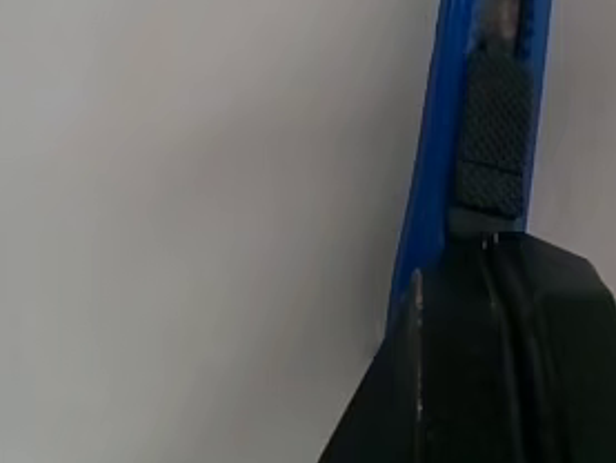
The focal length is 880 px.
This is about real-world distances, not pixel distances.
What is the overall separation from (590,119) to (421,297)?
46mm

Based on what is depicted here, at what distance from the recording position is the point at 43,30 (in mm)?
120

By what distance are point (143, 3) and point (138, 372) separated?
1.90 inches

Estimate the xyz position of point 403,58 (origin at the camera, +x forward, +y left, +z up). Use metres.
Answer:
(0.115, -0.013, 0.023)

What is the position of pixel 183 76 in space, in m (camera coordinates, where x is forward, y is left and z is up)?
(0.117, 0.016, 0.020)

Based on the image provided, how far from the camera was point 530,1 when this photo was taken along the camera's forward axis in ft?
0.370

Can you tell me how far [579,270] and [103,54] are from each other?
0.069m

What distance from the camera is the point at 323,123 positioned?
0.114 metres

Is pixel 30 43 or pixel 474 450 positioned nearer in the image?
pixel 474 450

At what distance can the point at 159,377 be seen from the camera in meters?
0.109

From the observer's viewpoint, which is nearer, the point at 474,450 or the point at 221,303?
the point at 474,450

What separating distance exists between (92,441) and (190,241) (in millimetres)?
26

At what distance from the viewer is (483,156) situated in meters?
0.103

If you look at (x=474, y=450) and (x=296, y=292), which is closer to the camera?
(x=474, y=450)

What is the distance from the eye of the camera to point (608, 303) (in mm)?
72

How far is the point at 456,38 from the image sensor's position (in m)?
0.110

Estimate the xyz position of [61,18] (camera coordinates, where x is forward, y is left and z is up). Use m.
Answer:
(0.120, 0.032, 0.028)

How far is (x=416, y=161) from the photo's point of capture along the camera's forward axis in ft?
0.348

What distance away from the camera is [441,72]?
0.354 ft

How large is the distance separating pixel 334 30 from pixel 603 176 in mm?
40

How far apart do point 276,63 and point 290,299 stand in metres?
0.031
